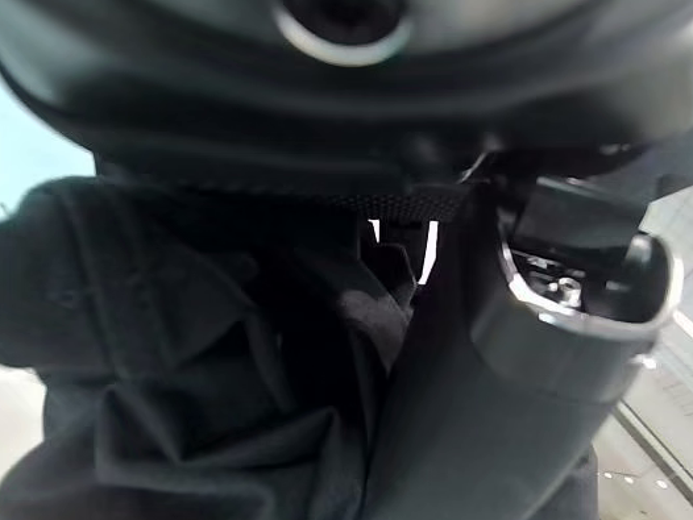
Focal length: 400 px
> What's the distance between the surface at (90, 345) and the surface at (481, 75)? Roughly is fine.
7 cm
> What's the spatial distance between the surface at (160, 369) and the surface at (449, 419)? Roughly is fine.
5 cm
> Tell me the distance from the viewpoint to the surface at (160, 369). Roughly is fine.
7 cm
